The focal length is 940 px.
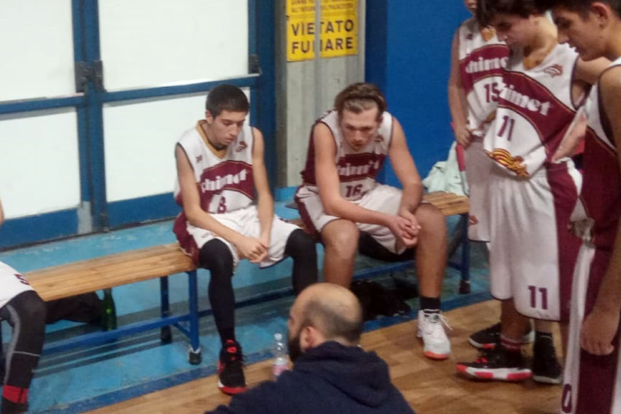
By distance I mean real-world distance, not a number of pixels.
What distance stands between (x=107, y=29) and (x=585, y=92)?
3130mm

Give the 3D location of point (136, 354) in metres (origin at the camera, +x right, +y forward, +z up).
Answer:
(-0.76, 4.05, -0.64)

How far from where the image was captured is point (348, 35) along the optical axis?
21.4 feet

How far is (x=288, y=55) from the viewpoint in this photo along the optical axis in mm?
6246

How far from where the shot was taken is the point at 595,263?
8.24 feet

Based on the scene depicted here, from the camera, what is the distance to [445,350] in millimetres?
4031

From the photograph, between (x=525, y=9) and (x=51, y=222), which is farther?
(x=51, y=222)

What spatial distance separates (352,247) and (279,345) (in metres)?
0.53

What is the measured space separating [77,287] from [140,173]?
2.33 meters

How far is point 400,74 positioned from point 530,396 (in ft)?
10.6

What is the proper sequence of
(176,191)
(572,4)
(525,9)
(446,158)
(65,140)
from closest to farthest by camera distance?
(572,4) < (525,9) < (176,191) < (65,140) < (446,158)

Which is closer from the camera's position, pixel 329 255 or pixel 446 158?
pixel 329 255

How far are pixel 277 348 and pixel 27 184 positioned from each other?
2.19 m

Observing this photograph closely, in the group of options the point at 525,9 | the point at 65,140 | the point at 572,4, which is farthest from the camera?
the point at 65,140

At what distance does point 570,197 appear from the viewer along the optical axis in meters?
3.58

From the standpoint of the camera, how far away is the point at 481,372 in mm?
3835

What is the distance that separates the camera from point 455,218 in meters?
5.98

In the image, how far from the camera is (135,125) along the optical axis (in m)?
5.83

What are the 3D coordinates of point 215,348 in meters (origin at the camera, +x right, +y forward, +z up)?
(-0.42, 4.11, -0.62)

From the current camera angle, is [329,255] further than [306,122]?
No

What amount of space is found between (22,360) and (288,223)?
1.43 m

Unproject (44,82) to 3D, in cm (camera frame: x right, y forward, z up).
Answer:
(-157, 542, 73)

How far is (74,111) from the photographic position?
5.57m
